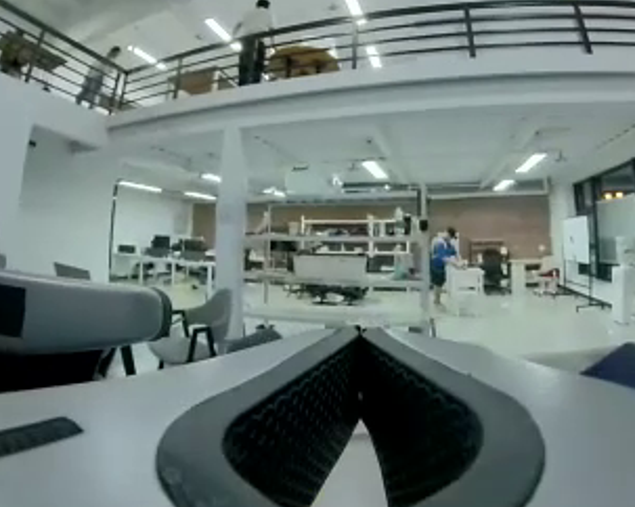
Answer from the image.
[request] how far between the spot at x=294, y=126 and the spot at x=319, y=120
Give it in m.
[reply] approx. 0.341 metres
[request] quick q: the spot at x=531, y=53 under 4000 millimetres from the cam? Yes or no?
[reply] yes
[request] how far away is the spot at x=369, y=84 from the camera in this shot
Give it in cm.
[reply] approx. 259.2 centimetres
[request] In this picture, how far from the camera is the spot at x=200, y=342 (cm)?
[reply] approx. 191.9 centimetres
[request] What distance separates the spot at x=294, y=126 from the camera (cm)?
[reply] approx. 316.9 centimetres
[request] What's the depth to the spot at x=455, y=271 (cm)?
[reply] approx. 497.8 centimetres
